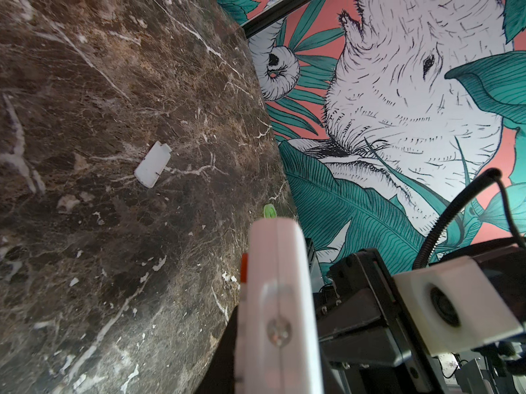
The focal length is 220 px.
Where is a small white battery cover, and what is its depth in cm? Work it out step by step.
Pixel: (153, 163)
Opposite edges: (140, 183), (168, 145)
Size in the image = √((168 − 140)² + (183 − 145)²) = 47 px
Physical size ≈ 6.0 cm
Depth = focal length × physical size ÷ size in the image = 220 × 6.0 ÷ 47 = 28.1 cm
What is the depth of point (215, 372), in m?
0.061
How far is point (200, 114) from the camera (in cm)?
38.1
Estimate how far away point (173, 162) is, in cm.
29.8
